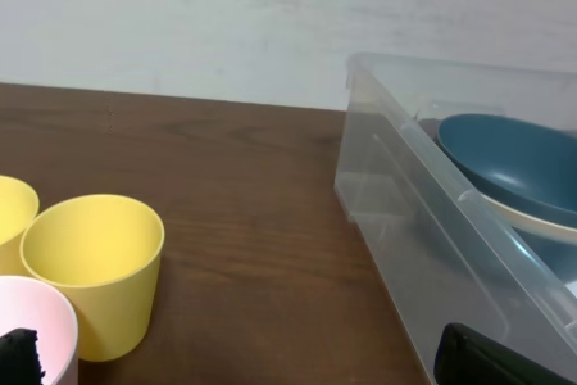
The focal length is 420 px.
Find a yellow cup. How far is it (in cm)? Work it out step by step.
Position in the image: (94, 239)
Edge pixels: (67, 200), (145, 330)
Size in pixels = √((145 - 67)² + (330 - 200)²) = 152 px
Real size ≈ 9.5 cm
Distance = focal length · real size / size in pixels = 420 · 9.5 / 152 = 26.2 cm
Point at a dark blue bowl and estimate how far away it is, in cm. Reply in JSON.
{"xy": [548, 173], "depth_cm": 39.8}
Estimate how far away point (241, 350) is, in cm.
28.1
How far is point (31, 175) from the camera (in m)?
0.415
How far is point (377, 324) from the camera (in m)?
0.312
